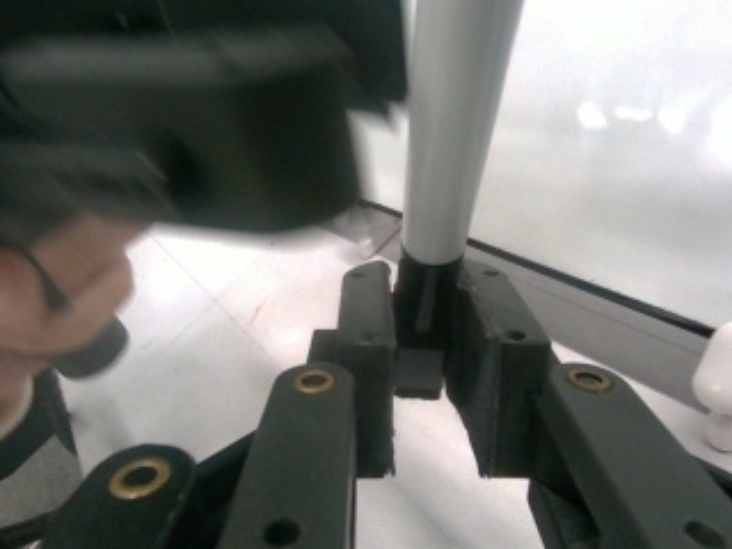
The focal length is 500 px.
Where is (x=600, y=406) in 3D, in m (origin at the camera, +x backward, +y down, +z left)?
(-0.063, 0.017, -0.030)

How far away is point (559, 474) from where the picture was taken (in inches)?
2.65

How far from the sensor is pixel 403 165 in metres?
0.22

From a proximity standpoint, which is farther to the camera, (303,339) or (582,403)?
(303,339)

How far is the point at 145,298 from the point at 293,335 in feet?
0.49

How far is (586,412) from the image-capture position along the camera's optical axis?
0.06m

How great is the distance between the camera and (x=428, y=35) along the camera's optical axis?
60mm

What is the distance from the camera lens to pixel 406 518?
164 mm

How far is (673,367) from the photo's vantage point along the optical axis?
0.15m

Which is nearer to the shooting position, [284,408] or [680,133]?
[284,408]

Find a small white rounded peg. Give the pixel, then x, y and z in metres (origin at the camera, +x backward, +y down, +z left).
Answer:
(730, 369), at (-0.114, 0.022, -0.085)

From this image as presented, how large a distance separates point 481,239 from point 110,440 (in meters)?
0.22

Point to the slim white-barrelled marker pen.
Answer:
(454, 138)

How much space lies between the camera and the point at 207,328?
289 millimetres

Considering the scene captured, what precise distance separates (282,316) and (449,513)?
0.450 feet

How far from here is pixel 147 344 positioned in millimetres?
307

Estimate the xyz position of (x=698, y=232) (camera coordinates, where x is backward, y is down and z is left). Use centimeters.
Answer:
(-12.5, -1.1, -8.5)

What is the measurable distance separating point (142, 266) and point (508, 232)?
0.978 feet
